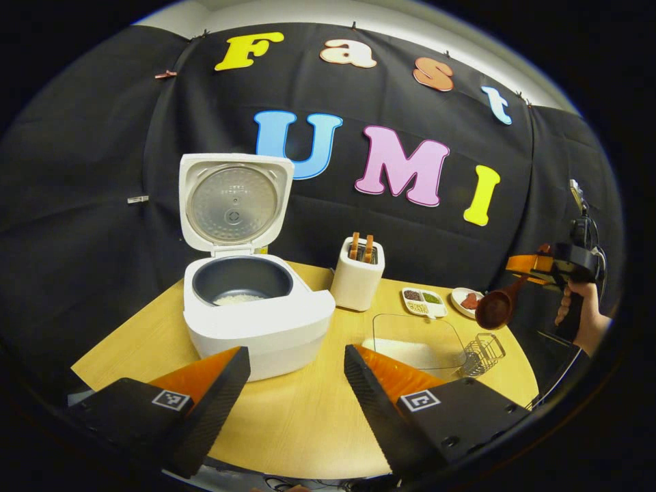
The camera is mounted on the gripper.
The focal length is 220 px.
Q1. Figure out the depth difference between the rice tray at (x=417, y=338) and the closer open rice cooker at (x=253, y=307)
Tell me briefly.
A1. Just about 23.6 centimetres.

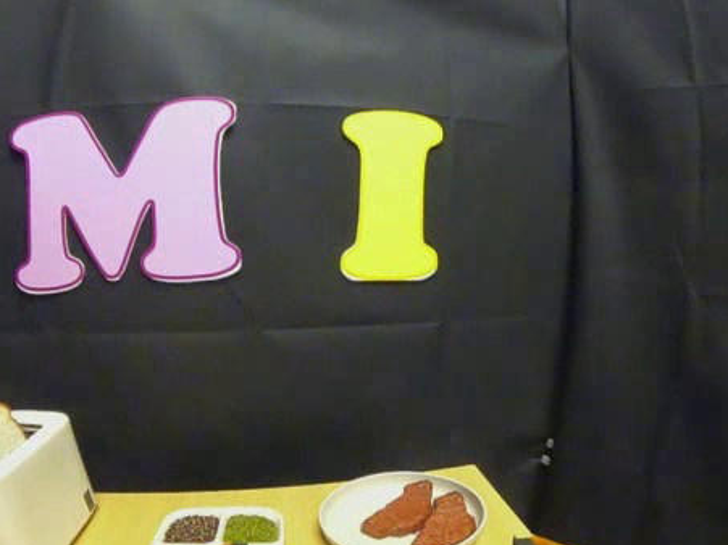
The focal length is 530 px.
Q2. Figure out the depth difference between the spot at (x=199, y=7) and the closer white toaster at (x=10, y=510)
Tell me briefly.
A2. Just about 32.1 centimetres.

